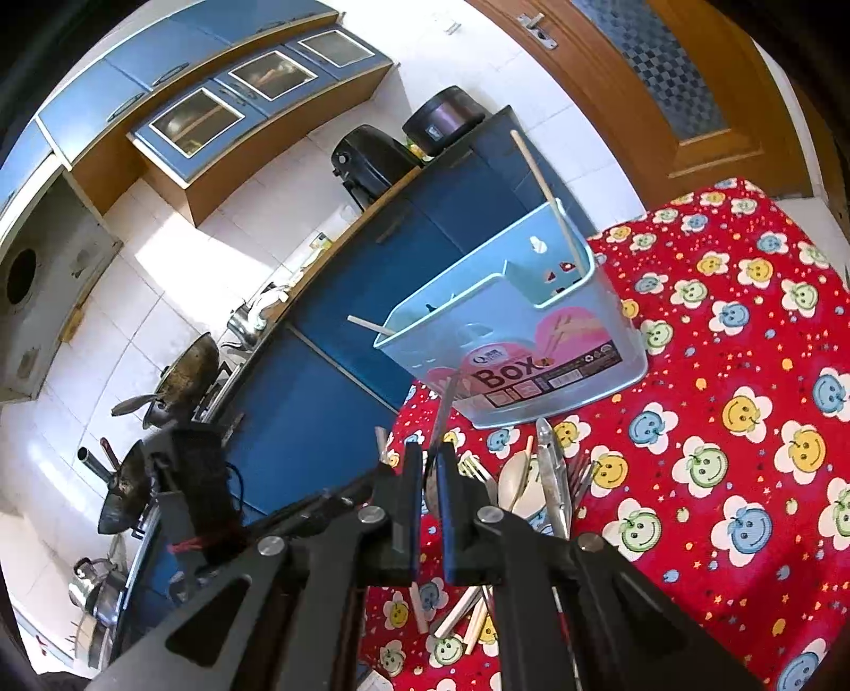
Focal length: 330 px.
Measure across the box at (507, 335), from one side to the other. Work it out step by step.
True size ≈ 15.8 cm
Edge pixels: (458, 259), (557, 414)
Apparent size = sqrt((557 - 458)^2 + (414 - 259)^2) = 184 px
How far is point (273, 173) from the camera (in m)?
1.08
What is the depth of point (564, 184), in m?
1.22
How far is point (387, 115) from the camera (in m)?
1.34
